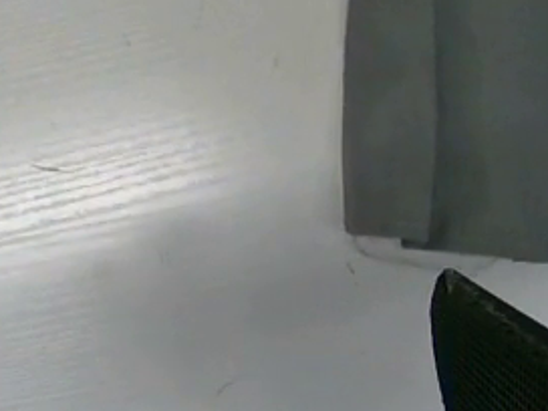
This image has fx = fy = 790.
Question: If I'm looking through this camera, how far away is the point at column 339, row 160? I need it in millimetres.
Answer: approximately 369 millimeters

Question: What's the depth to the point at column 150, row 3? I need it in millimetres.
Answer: approximately 358 millimeters

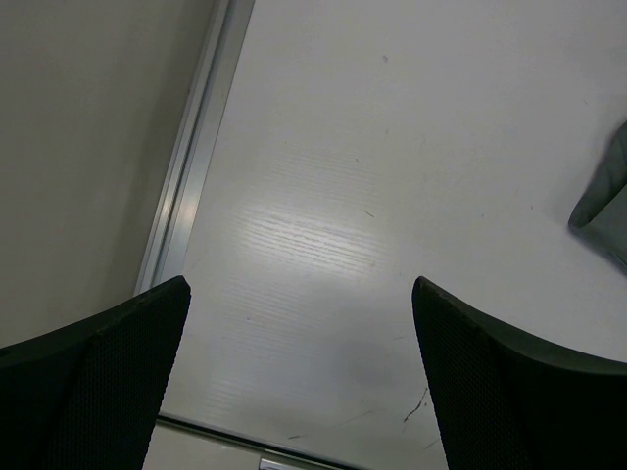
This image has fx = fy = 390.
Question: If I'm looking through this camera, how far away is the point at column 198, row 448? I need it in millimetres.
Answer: approximately 370 millimeters

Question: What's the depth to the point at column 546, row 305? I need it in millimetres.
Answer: approximately 379 millimeters

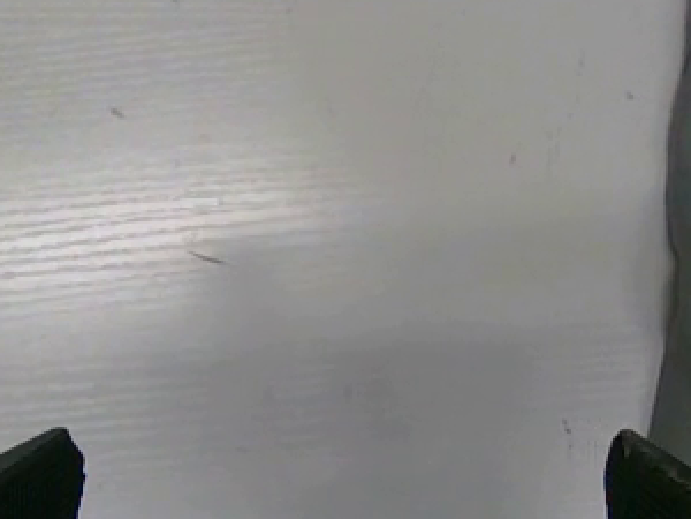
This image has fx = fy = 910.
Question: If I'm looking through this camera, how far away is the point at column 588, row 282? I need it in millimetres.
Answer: approximately 335 millimeters

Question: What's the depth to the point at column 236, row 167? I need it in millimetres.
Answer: approximately 320 millimeters

